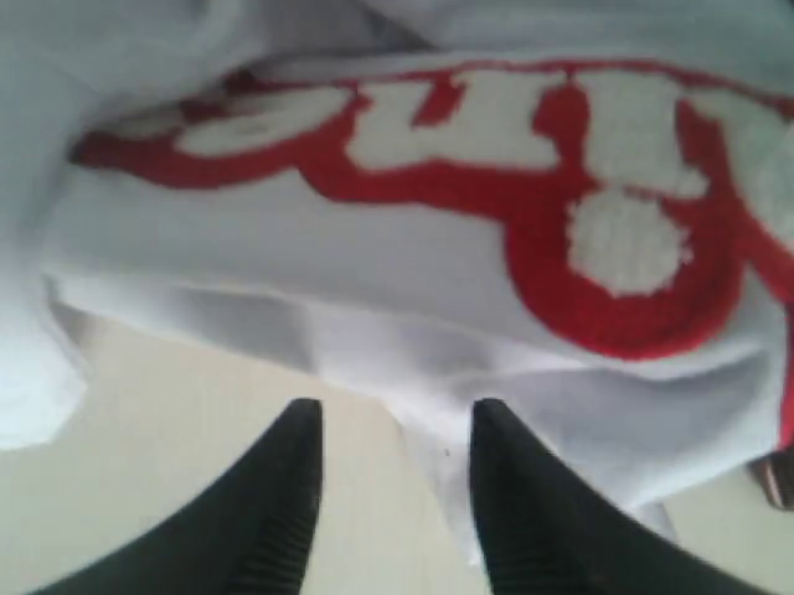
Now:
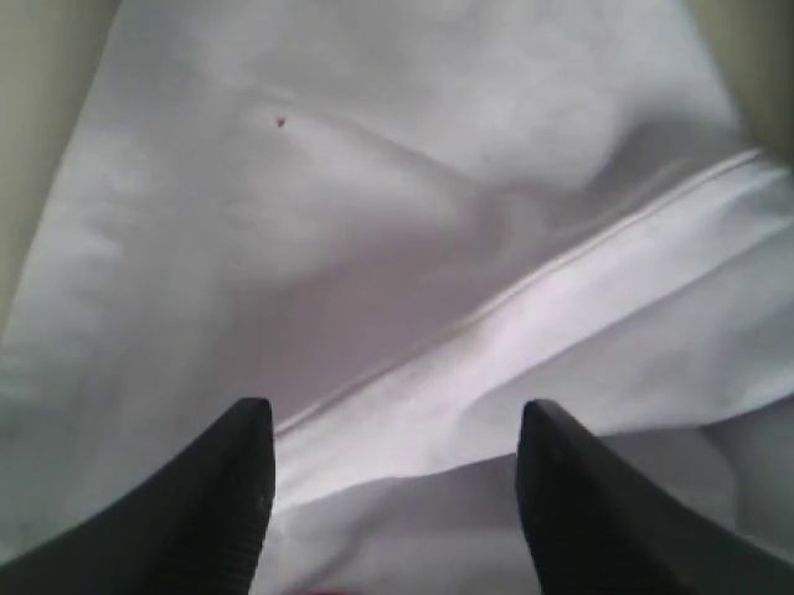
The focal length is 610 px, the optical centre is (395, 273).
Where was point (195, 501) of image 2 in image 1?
on the gripper
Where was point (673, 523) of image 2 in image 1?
on the gripper
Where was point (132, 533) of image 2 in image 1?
on the gripper
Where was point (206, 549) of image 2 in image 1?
on the gripper
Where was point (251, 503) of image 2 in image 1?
on the gripper
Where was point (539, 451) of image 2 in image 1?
on the gripper
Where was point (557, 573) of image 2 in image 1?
on the gripper
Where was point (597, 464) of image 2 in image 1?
on the gripper
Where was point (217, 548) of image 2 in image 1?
on the gripper
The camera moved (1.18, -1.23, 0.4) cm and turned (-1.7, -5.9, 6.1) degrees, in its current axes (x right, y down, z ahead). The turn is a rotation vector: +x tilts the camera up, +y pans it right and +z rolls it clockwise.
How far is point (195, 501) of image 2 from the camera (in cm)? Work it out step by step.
Same point in image 1: it moves with the camera, so can't triangulate
Estimated depth ≈ 7.9 cm
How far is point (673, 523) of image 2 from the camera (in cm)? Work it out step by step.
Same point in image 1: it moves with the camera, so can't triangulate
Estimated depth ≈ 7.6 cm
